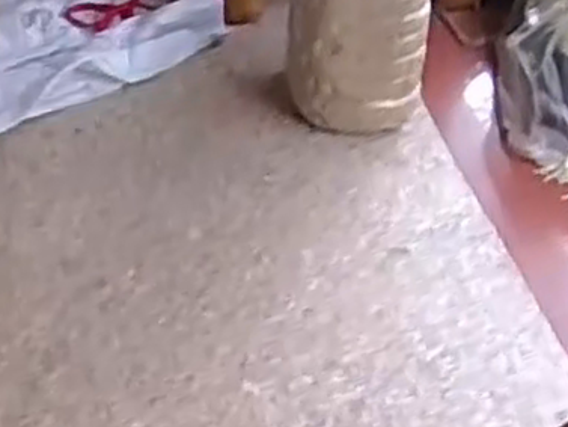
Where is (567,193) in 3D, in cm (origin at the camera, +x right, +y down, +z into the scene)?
(38.1, -2.6, 148.3)

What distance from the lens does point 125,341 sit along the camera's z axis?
3.918 ft

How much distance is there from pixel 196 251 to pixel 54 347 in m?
0.23

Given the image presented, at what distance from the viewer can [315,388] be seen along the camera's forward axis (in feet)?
3.78

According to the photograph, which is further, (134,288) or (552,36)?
(552,36)

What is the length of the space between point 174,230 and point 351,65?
0.33 meters

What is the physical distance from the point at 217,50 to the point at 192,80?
0.390 ft

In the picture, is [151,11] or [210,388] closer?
[210,388]

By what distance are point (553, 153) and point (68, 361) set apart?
75.6cm

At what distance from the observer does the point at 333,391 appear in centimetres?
115.8

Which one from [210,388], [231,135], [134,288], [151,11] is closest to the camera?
[210,388]

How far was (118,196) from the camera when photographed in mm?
1394

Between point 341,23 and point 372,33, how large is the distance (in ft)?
0.15

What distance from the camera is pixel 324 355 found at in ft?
3.90

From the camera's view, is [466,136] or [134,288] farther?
[466,136]

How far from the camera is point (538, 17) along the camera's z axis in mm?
1584

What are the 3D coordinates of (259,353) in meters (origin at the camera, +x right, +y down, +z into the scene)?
(-0.027, 0.154, 1.187)

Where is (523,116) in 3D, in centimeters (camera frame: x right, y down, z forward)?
(33.9, -13.6, 156.2)

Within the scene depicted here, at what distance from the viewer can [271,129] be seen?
1525 mm

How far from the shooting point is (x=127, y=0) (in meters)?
1.77

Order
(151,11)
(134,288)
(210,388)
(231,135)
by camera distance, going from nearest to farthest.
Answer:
(210,388) < (134,288) < (231,135) < (151,11)

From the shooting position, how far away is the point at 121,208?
4.509 ft

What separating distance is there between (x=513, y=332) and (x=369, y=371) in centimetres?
18.8
